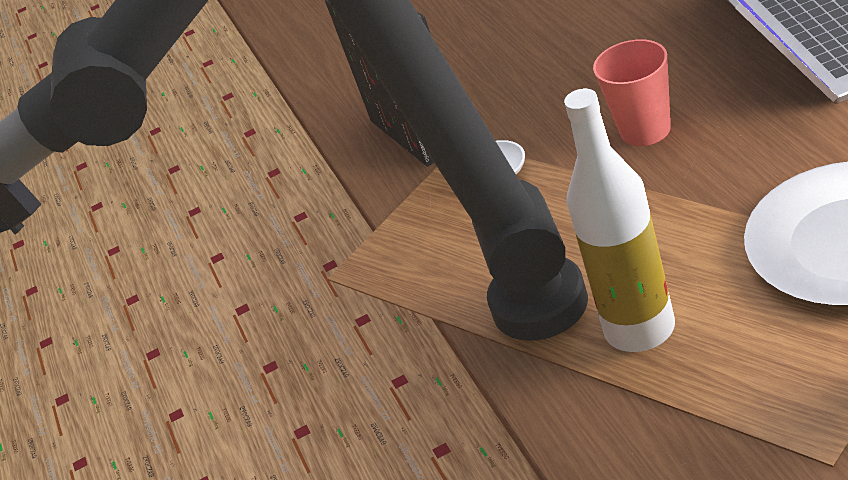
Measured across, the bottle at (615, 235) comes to 0.08m.
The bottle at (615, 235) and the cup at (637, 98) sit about 0.35m from each other.
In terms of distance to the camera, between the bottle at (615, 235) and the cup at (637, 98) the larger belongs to the cup.
